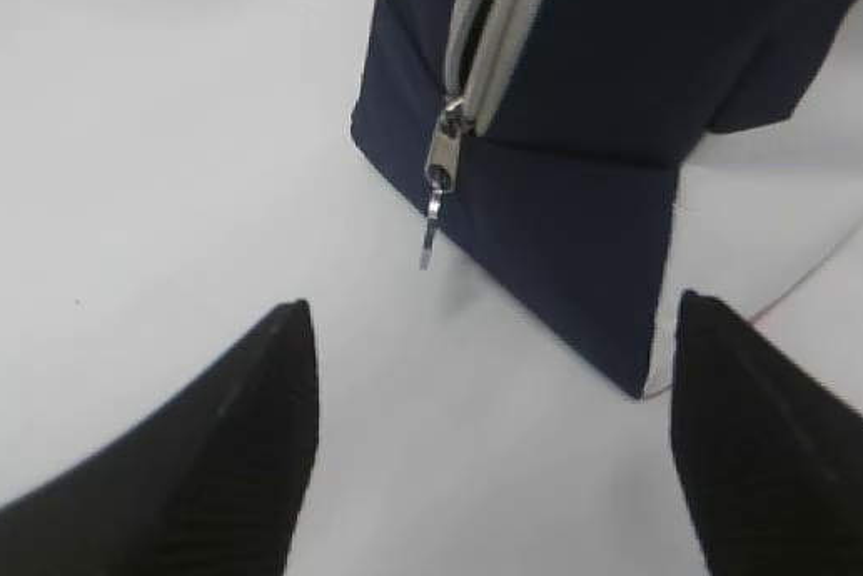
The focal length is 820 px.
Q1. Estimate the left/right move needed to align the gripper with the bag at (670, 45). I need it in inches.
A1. 1.4 in to the right

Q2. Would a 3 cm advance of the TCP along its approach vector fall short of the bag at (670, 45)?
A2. yes

